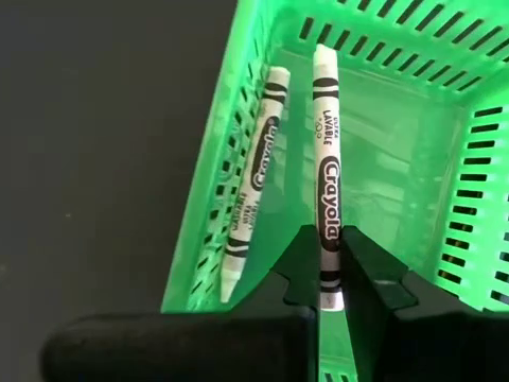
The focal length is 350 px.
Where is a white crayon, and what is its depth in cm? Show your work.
Location: (274, 96)
Edge pixels: (222, 302), (281, 67)
Apparent size = √((281 - 222)² + (302 - 67)²) = 242 px
True size ≈ 9.1 cm
Distance = focal length · true size / apparent size = 350 · 9.1 / 242 = 13.2 cm
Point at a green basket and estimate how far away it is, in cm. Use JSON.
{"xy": [481, 80], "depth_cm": 13.7}
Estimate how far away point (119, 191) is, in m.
0.131
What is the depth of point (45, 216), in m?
0.126
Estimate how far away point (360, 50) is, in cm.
13.3
